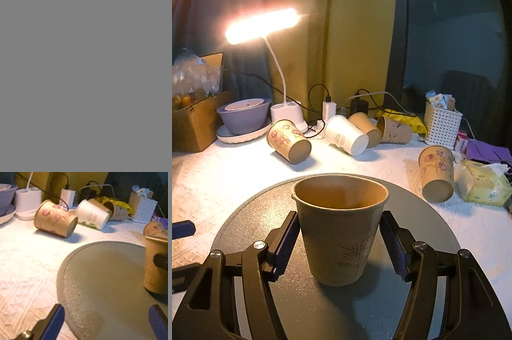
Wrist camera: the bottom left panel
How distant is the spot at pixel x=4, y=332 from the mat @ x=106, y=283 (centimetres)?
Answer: roughly 15.8 cm
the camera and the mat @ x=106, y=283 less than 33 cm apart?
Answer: yes
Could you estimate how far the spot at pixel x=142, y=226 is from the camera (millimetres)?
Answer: roughly 541 mm
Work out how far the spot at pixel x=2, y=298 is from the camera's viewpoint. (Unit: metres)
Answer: roughly 0.150 m
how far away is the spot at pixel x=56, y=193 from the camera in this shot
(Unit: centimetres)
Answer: roughly 44.0 cm
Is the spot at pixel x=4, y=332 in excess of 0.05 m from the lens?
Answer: yes
